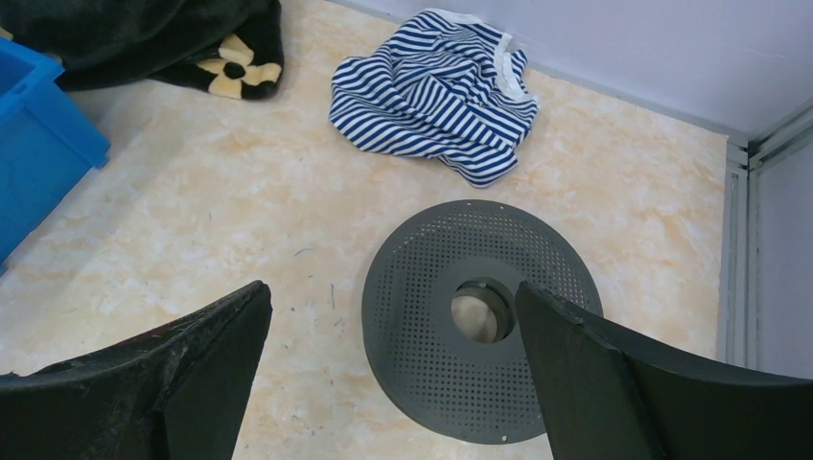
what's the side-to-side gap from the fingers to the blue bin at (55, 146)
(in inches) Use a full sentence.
The side offset from the fingertips to the blue bin works out to 12.7 inches to the left.
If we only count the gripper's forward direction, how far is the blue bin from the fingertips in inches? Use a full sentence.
For the fingertips to be even with the blue bin, the arm must advance 9.0 inches.
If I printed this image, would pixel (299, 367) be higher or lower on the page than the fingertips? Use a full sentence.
In the image, pixel (299, 367) appears lower than the fingertips.
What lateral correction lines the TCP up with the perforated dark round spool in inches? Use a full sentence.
Lining my fingers up with the perforated dark round spool takes a sideways move of 1.5 inches to the right.
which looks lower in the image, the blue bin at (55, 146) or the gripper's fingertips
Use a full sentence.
The gripper's fingertips are lower in the image.
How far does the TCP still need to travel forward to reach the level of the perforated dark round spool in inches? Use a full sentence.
Counting only the direction the gripper points, the perforated dark round spool is ahead of the jaw tips by 1.5 inches.
